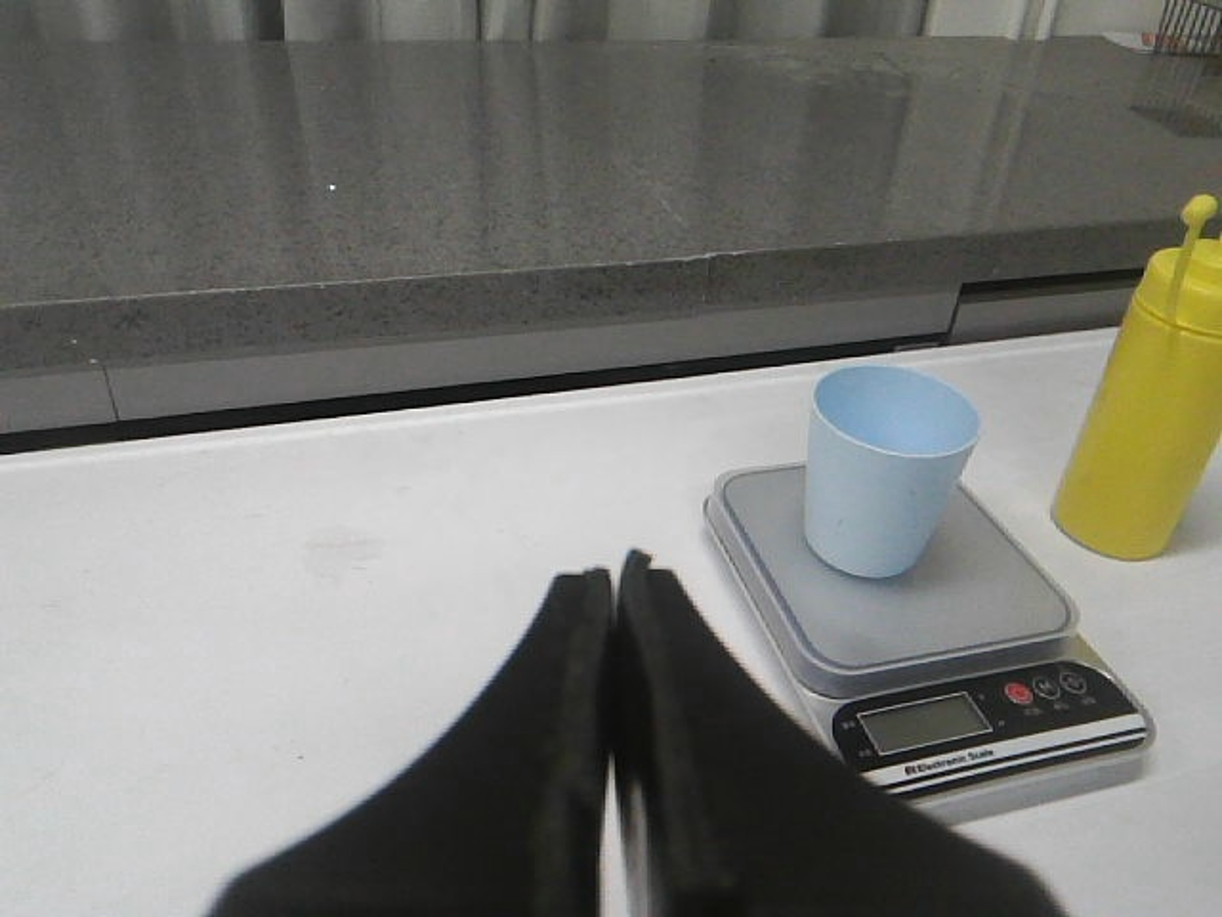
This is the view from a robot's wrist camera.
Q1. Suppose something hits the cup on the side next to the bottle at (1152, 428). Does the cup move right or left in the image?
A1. left

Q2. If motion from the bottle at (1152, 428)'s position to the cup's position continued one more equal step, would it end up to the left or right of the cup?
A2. left

